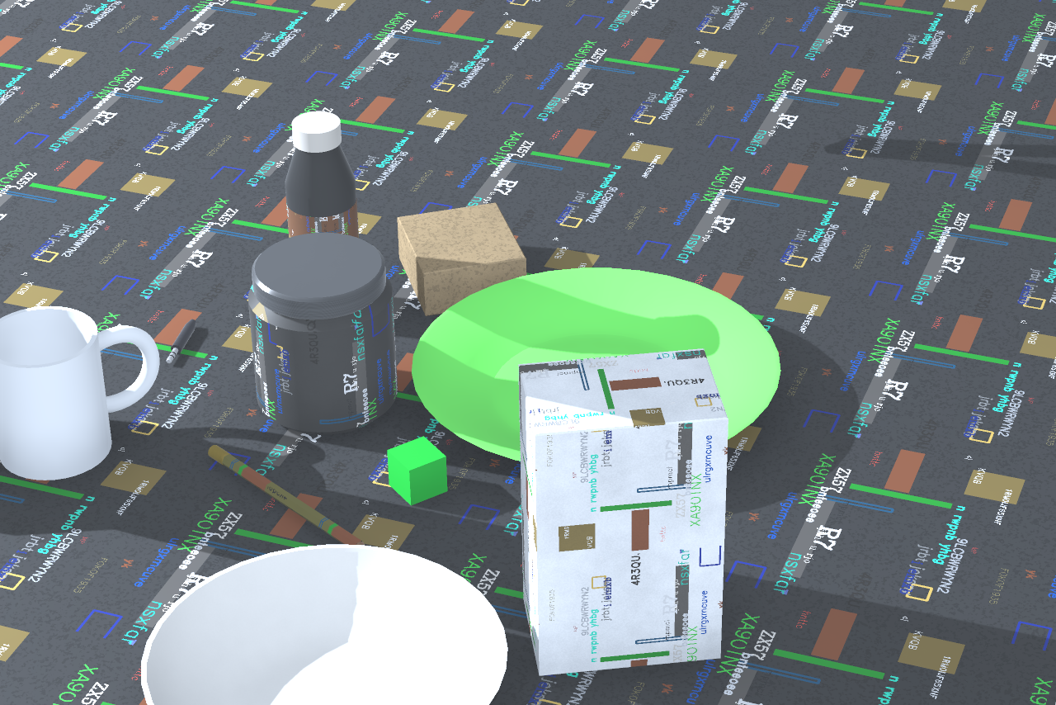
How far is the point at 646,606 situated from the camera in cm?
131.2

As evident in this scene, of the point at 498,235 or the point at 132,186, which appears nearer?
the point at 498,235

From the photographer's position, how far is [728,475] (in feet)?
4.845

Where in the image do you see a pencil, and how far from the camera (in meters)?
(283, 496), 1.455 meters

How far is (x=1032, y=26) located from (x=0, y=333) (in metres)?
0.885

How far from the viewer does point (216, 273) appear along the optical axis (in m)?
1.677

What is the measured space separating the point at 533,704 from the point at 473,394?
10.96 inches

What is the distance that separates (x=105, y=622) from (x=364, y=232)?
0.431m

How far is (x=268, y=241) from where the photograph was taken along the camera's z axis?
5.615 feet

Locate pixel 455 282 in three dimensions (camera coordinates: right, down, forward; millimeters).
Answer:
(-46, -44, 1620)

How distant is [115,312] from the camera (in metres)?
1.639

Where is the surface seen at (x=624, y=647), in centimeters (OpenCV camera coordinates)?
(5.1, 15.4, 132.6)

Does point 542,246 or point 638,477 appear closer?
point 638,477

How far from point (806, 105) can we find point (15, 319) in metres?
0.649

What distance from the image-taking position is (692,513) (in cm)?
128.4

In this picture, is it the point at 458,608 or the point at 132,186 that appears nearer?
the point at 458,608

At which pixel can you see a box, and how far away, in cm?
(457, 253), 163.0 cm

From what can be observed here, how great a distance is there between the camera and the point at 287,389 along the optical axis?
149.9 centimetres

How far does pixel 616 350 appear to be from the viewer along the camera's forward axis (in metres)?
1.584
